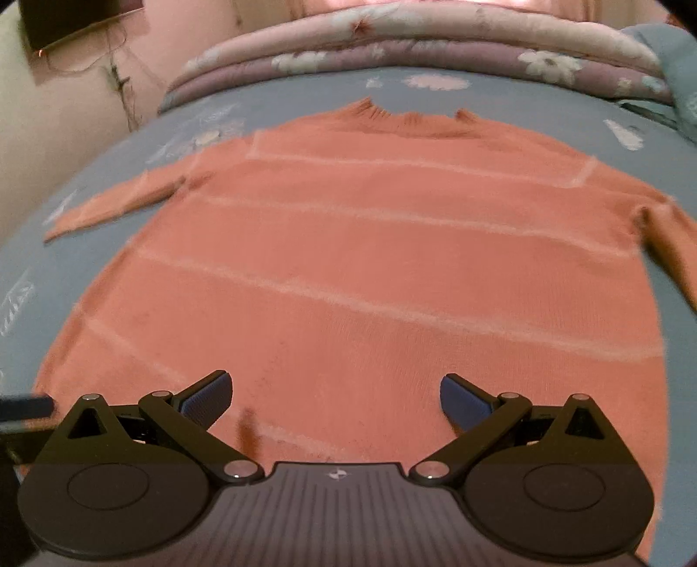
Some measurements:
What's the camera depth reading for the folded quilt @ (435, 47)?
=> 610 millimeters
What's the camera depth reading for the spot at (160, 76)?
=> 1360 millimeters
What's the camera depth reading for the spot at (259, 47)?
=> 792 millimeters
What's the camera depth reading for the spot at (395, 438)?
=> 135 millimeters
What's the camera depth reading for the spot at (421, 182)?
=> 263 millimeters
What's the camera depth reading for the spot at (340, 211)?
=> 255 millimeters
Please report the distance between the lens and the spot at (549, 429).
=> 66 millimeters
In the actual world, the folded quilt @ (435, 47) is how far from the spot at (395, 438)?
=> 867 millimeters
